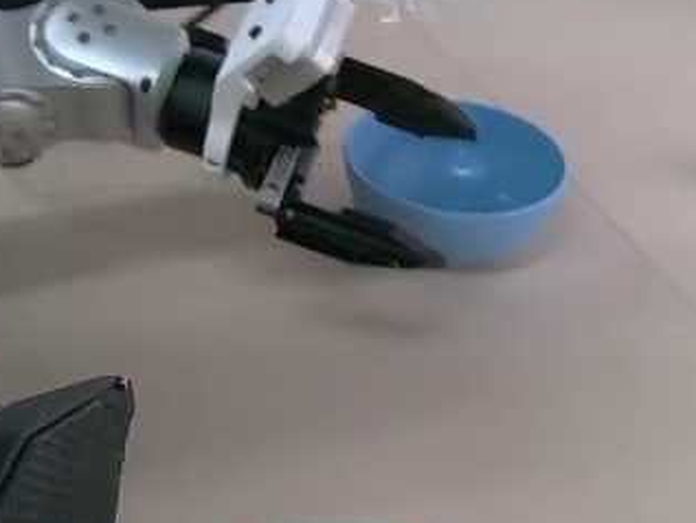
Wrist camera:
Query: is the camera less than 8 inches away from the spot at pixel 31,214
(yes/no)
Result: no
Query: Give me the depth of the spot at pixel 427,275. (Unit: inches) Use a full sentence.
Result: The z-distance from the camera to the spot at pixel 427,275 is 19.1 inches.
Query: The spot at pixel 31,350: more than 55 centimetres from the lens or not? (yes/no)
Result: no
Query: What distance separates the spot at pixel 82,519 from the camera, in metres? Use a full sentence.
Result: Relative to the camera, the spot at pixel 82,519 sits at a depth of 0.083 metres.
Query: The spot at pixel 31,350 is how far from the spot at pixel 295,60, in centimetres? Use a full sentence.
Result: The spot at pixel 295,60 and the spot at pixel 31,350 are 19.2 centimetres apart.
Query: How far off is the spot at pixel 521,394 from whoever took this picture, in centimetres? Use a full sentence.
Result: The camera sees the spot at pixel 521,394 at a depth of 42.1 centimetres.
